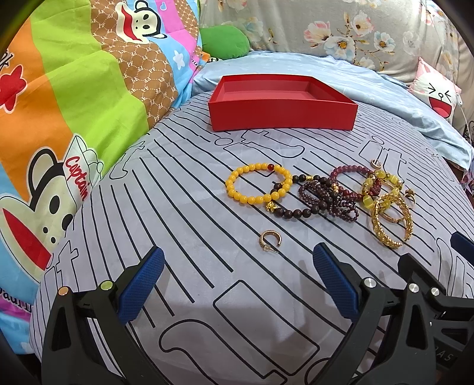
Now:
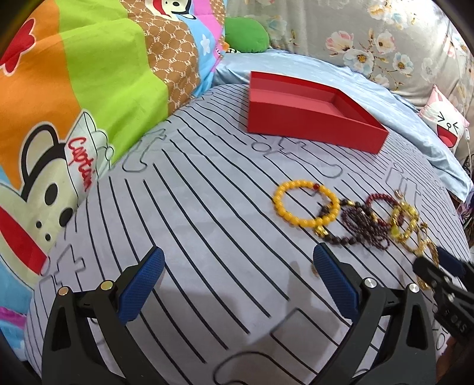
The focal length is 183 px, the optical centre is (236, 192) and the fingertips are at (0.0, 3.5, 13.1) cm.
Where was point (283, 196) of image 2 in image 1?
[236, 180]
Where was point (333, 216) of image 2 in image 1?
[283, 191]
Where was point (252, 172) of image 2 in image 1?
[210, 164]
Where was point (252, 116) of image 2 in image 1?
[213, 115]
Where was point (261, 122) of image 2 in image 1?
[223, 119]
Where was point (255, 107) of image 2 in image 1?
[214, 106]
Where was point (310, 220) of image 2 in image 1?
[258, 197]
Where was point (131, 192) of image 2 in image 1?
[114, 194]
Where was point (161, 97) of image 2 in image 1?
[139, 114]
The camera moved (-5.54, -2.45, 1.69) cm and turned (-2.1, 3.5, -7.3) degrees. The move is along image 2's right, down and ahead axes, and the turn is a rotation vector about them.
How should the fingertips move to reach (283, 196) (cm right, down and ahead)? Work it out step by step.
Same point in image 1: (236, 180)
Lens distortion: small
With the camera's turn undone = (236, 180) rotated by (2.1, -3.5, 7.3) degrees = (227, 173)
Disparity in x = 227 - 283 = -56 px
Pixels from centre = 227 - 236 = -9 px
Depth = (focal length * move right - pixels from centre * move ahead) / disparity = (183 * (-5.54) - (-9) * 1.69) / (-56) = (-1013.82 - (-15.21)) / (-56) = -998.61 / (-56) = 17.8 cm
Right of the camera = (x - centre x) * depth / focal length = (283 - 236) * 17.8 / 183 = 4.6 cm
Down from the camera = (y - centre y) * depth / focal length = (196 - 192) * 17.8 / 183 = 0.4 cm
From the fingertips = (right, down, depth) - fingertips = (4.6, 0.4, 17.8) - (0.0, 3.5, 13.1) = (4.6, -3.1, 4.7) cm
Is that point where the fingertips would close? no
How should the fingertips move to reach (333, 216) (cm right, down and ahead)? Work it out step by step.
Same point in image 1: (283, 191)
Lens distortion: too large to triangulate
Estimated depth: about 15.0 cm
Right of the camera: about 8.8 cm
Down from the camera: about 2.2 cm
From the fingertips = (right, down, depth) - fingertips = (8.8, 2.2, 15.0) - (0.0, 3.5, 13.1) = (8.8, -1.3, 1.9) cm
Is that point where the fingertips would close? no
